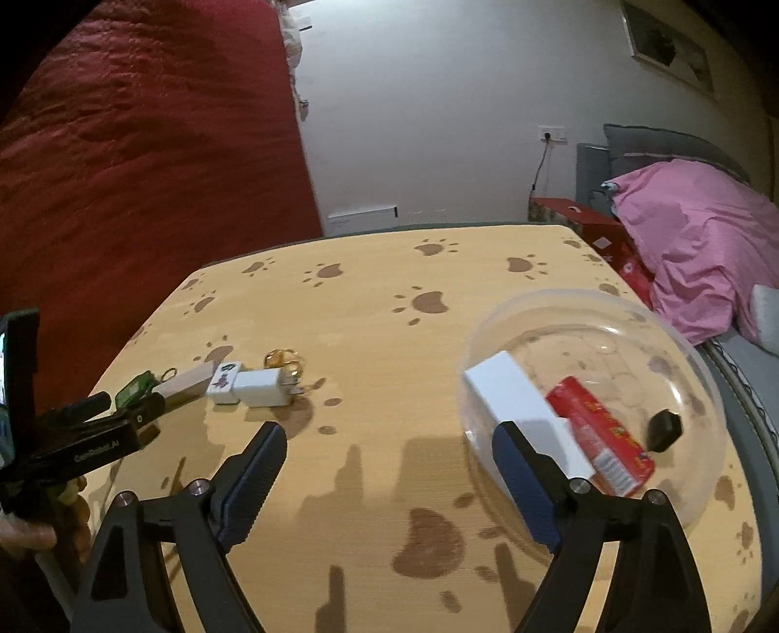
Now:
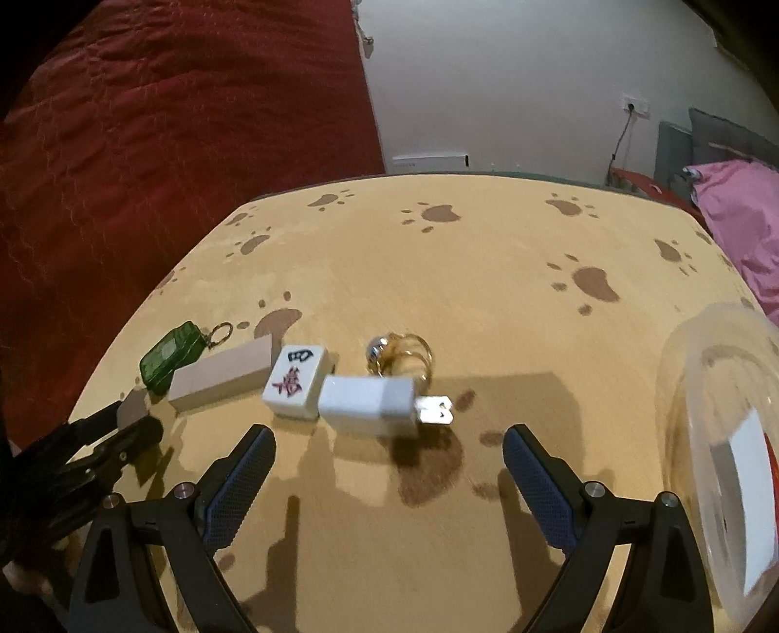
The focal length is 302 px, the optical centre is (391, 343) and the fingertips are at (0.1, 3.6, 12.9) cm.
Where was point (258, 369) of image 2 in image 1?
[204, 379]
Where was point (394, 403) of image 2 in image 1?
[269, 380]
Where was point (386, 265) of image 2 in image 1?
[287, 312]
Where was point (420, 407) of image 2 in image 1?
[287, 384]
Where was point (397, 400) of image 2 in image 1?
[272, 379]
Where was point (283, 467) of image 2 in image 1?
[217, 434]
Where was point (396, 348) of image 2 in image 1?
[282, 359]
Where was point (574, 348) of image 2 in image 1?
[397, 347]
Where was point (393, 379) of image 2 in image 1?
[272, 369]
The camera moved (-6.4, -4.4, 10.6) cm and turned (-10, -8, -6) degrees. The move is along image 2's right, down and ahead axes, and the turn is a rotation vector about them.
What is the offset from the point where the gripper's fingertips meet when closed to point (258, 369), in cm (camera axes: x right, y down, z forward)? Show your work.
Match in image 1: (204, 379)
Lens distortion: noticeable, but triangulation still works here
With the camera's turn undone = (204, 379) rotated by (10, 8, 6) degrees = (258, 309)
Disparity in y = 309 − 369 = -60 px
Pixels from centre = 309 − 343 = -34 px
Depth = (focal length × move down − pixels from centre × move ahead) / disparity = (302 × (-4.4) − (-34) × 10.6) / (-60) = (-1328.8 − (-360.4)) / (-60) = -968.4 / (-60) = 16.1 cm
Right of the camera ≈ -7.6 cm
Down from the camera ≈ 1.5 cm
From the fingertips = (right, down, depth) − fingertips = (-7.6, 1.5, 16.1) − (0.1, 3.6, 12.9) = (-7.7, -2.1, 3.2) cm
Between the fingers? no
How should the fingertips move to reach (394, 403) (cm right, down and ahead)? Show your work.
Match in image 1: (269, 380)
Lens distortion: small
With the camera's turn undone = (269, 380) rotated by (10, 8, 6) degrees = (316, 316)
Disparity in y = 316 − 403 = -87 px
Pixels from centre = 316 − 343 = -27 px
Depth = (focal length × move down − pixels from centre × move ahead) / disparity = (302 × (-4.4) − (-27) × 10.6) / (-87) = (-1328.8 − (-286.2)) / (-87) = -1042.6 / (-87) = 12.0 cm
Right of the camera = (x − centre x) × depth / focal length = (394 − 391) × 12.0 / 302 = 0.1 cm
Down from the camera = (y − centre y) × depth / focal length = (403 − 343) × 12.0 / 302 = 2.4 cm
From the fingertips = (right, down, depth) − fingertips = (0.1, 2.4, 12.0) − (0.1, 3.6, 12.9) = (0.0, -1.2, -0.9) cm
Between the fingers? maybe
